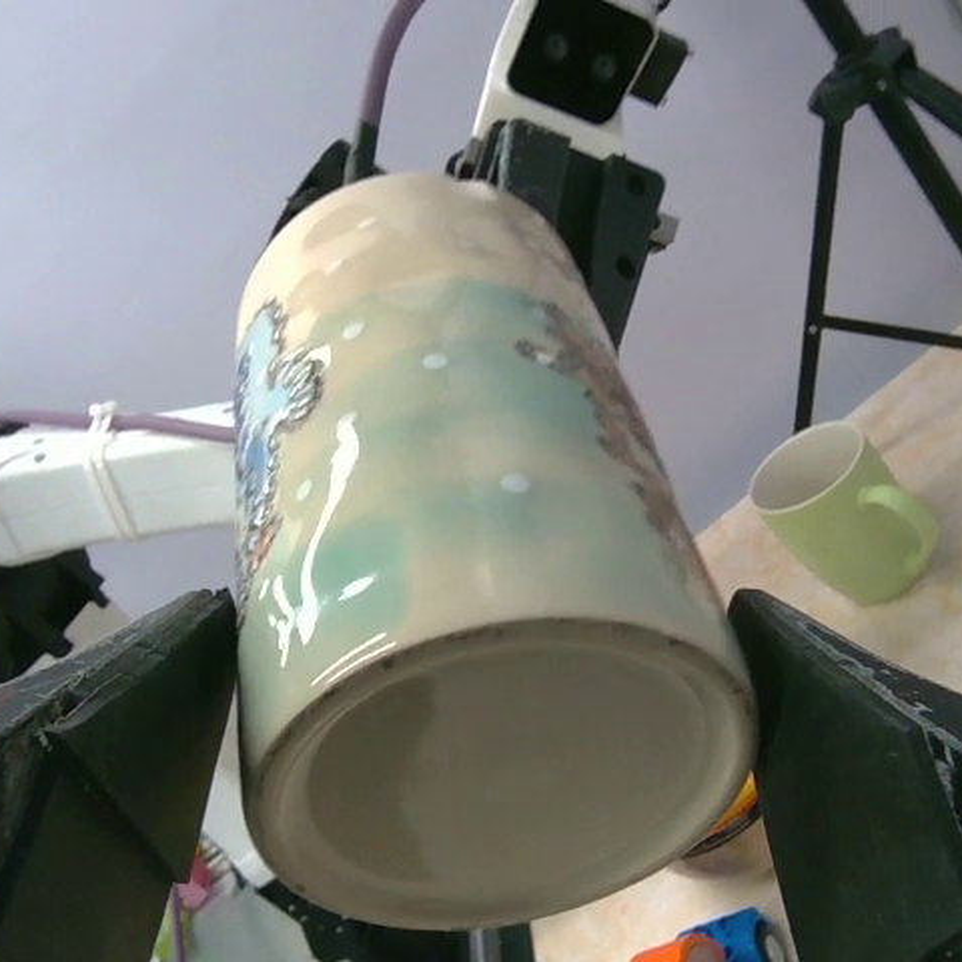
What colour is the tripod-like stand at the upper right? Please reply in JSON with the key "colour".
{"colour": "black"}
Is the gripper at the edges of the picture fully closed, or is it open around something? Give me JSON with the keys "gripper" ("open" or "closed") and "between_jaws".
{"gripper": "open", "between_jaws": "a decorated ceramic cup"}
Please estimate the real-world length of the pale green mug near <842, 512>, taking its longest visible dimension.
Roughly 0.12 meters
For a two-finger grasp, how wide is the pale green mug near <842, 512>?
Roughly 0.08 meters
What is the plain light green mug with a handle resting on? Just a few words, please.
A pale tabletop
